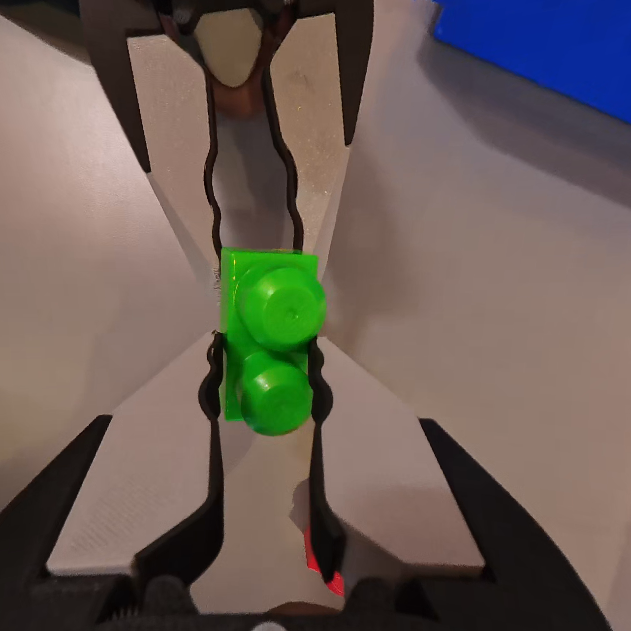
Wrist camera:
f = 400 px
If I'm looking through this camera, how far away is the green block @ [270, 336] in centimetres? 12.3
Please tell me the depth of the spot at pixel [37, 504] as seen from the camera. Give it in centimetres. 6.2
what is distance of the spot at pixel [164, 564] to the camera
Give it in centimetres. 5.7
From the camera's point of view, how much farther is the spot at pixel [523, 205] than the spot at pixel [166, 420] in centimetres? 18.8
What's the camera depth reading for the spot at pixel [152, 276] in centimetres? 24.6
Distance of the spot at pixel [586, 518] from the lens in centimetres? 26.8
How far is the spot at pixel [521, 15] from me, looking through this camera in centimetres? 23.2
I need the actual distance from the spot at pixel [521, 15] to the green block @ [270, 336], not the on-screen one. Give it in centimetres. 21.5
